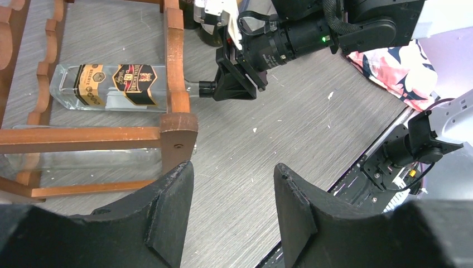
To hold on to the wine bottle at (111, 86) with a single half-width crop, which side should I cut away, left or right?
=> right
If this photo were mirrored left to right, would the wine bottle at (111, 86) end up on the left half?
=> no
